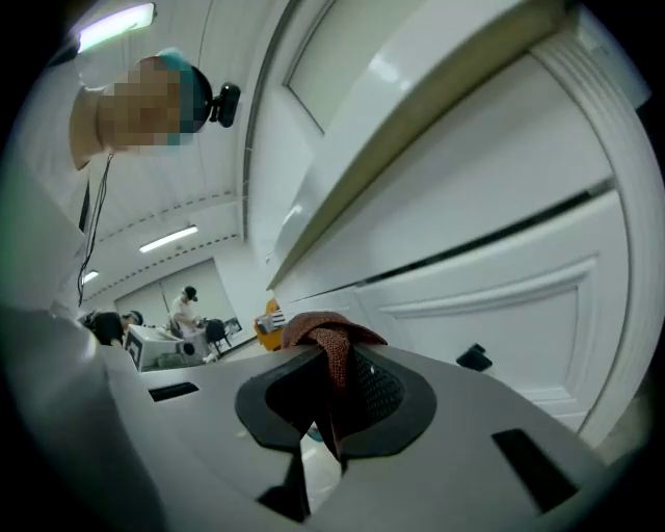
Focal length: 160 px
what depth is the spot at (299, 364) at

0.072 m

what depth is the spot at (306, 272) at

0.340 m

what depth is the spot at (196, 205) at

2.031 m

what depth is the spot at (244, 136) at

1.410 m

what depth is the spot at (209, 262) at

3.250 m

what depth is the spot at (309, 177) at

0.155 m

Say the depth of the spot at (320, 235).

0.243 m

